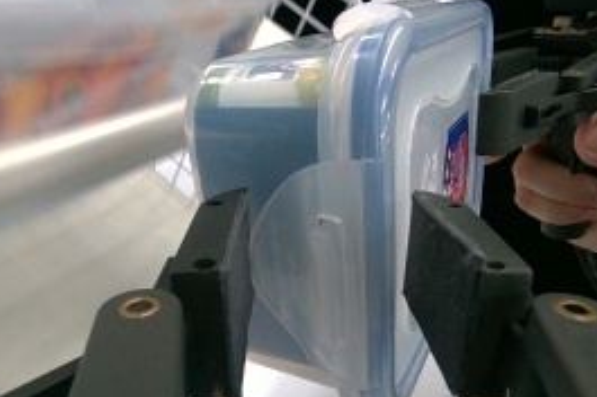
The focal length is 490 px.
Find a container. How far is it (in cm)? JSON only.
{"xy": [332, 113], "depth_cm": 10.9}
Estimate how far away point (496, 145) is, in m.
0.178
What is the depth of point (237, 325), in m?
0.093
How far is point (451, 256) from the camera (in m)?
0.090
